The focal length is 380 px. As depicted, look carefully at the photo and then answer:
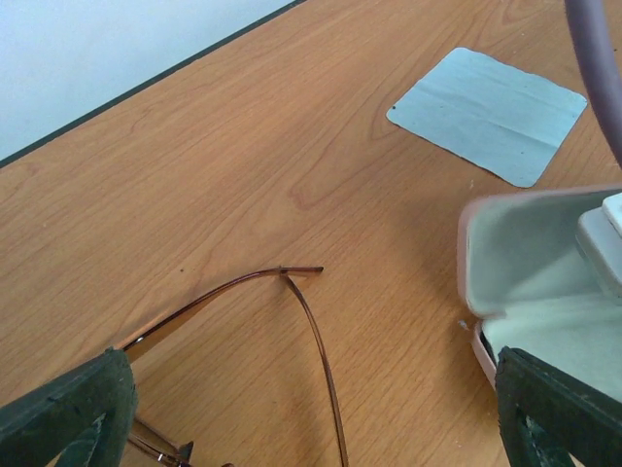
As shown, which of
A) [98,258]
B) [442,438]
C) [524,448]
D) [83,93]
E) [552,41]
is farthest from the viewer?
[552,41]

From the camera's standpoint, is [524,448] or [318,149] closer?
[524,448]

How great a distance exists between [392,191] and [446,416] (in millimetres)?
157

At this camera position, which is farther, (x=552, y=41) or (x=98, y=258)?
(x=552, y=41)

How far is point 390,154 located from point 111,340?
24.2 cm

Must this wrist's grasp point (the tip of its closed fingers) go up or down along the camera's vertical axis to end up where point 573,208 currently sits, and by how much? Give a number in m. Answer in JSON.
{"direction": "up", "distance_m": 0.049}

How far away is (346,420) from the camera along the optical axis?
20.7 cm

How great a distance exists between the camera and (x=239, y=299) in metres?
0.245

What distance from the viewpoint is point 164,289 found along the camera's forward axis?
24.9 centimetres

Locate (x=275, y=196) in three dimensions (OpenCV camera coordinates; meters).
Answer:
(-0.024, -0.029, 0.289)

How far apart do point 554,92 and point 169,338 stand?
0.388 m

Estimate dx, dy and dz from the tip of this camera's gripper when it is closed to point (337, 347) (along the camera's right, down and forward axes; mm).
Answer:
(17, 33, 133)

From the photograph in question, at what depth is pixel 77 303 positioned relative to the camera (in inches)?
9.65

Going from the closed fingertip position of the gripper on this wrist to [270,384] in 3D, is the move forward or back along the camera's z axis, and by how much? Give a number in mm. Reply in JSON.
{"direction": "forward", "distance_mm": 122}

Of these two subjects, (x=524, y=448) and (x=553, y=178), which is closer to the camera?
(x=524, y=448)

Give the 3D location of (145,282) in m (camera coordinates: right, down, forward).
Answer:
(-0.108, 0.032, 0.252)

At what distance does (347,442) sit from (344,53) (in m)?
0.348

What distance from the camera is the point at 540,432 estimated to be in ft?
0.264

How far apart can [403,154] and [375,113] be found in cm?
5.3

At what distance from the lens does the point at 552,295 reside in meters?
0.224

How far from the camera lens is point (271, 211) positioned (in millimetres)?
282

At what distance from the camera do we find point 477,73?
1.200 ft

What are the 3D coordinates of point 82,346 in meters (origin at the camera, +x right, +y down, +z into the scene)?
(-0.138, 0.068, 0.230)

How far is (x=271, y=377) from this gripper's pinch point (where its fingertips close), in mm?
135

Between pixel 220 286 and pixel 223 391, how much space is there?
0.216 ft

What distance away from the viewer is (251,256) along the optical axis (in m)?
0.262

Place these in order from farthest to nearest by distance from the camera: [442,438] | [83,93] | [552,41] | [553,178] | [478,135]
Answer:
[552,41]
[83,93]
[478,135]
[553,178]
[442,438]
